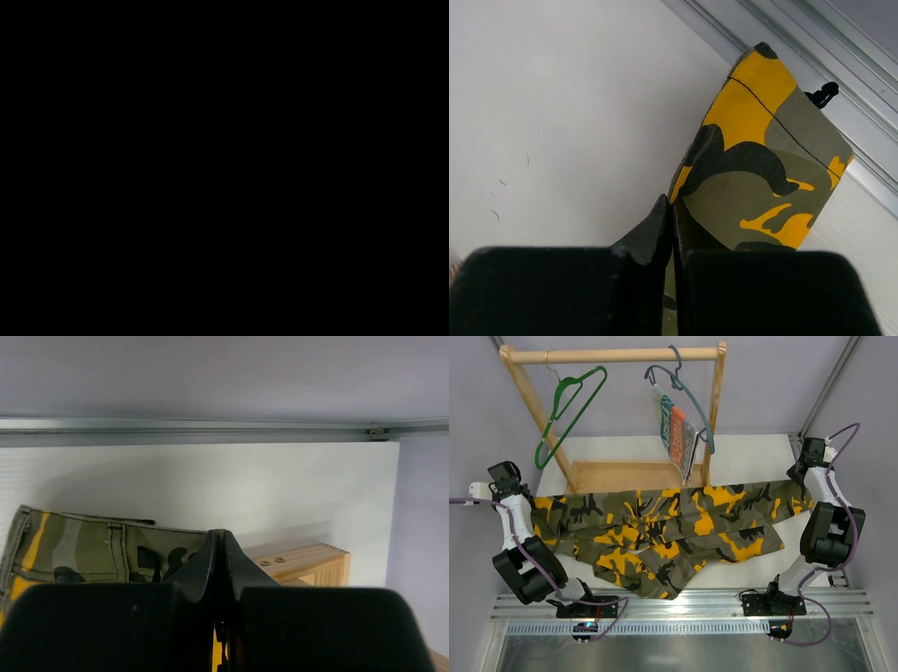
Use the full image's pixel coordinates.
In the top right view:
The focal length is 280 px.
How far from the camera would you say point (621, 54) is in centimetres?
25.7

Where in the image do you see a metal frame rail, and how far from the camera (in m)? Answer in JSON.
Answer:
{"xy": [799, 42], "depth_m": 0.235}

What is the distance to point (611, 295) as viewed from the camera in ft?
0.102

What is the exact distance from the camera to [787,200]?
0.185 meters

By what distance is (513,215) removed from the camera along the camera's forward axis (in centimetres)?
31.4

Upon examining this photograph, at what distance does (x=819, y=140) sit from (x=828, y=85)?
0.084 m

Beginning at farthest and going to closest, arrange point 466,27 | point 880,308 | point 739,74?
point 466,27, point 880,308, point 739,74

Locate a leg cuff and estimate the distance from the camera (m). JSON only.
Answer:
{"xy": [764, 175], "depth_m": 0.169}

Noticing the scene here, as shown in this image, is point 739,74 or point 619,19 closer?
point 739,74

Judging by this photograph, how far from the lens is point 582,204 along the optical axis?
0.947 ft

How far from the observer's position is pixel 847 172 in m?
0.237

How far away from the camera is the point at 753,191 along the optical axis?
0.171 meters

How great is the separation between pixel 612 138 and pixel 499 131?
138 mm

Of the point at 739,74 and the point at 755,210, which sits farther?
the point at 755,210

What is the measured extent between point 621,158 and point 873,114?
0.227 meters

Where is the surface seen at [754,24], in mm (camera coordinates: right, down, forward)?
(70, -126, 239)

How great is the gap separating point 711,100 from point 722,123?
101 millimetres

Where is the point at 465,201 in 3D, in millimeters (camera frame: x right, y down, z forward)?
(-252, 41, 327)

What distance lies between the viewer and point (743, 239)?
18.1 centimetres
